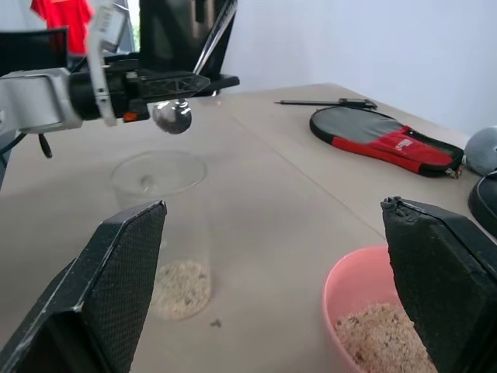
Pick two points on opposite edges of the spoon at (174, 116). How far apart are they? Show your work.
Real size ~ 4.4 cm
Endpoints: (154, 120), (191, 114)
Apparent size = sqrt((191 - 154)**2 + (120 - 114)**2) = 37 px
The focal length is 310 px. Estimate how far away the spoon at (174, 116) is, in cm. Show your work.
Depth = focal length * real size / apparent size = 310 * 4.4 / 37 = 36.9 cm
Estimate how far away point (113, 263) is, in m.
0.06
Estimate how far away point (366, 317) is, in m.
0.23
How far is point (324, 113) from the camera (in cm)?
61.0
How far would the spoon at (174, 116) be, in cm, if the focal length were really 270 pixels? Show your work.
Depth = focal length * real size / apparent size = 270 * 4.4 / 37 = 32.1 cm
